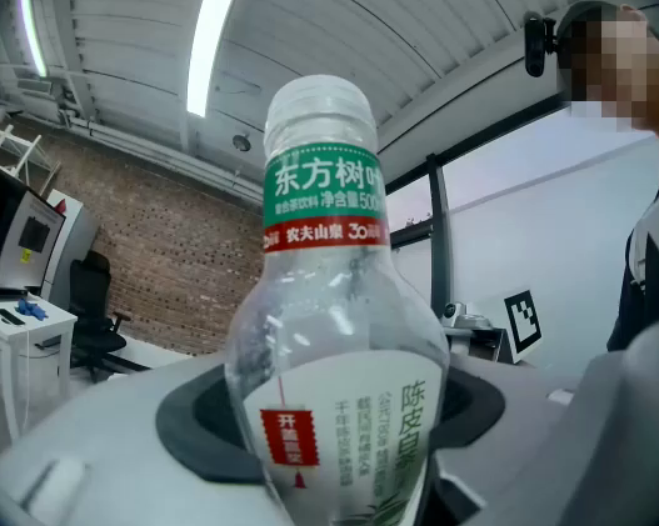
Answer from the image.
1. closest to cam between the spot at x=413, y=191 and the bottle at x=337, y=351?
the bottle at x=337, y=351
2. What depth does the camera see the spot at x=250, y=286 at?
approximately 2.42 m
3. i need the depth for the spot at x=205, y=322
approximately 2.04 m
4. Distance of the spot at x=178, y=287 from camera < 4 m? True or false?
true
